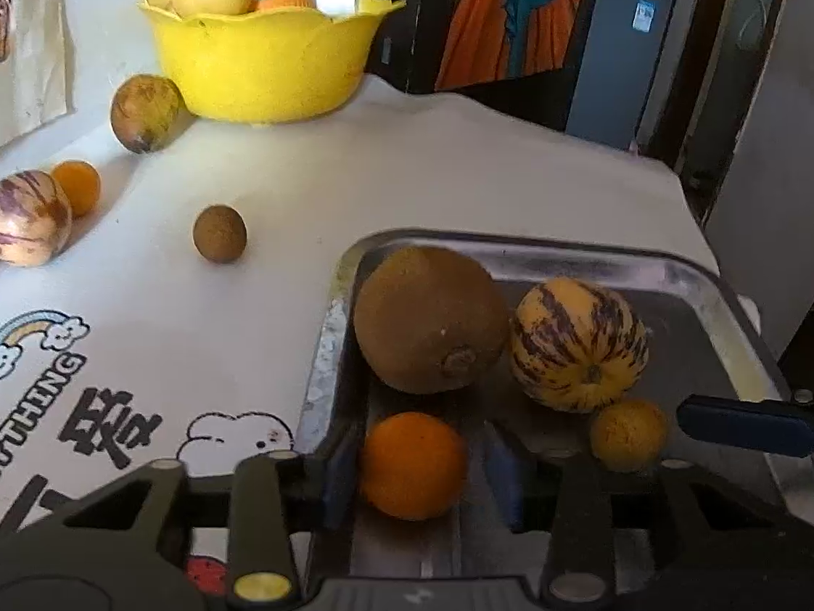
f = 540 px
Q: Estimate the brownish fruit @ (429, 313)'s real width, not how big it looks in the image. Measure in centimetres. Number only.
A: 5.5
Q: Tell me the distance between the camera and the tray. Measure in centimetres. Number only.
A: 24.1
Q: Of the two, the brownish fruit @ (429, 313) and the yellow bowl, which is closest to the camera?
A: brownish fruit
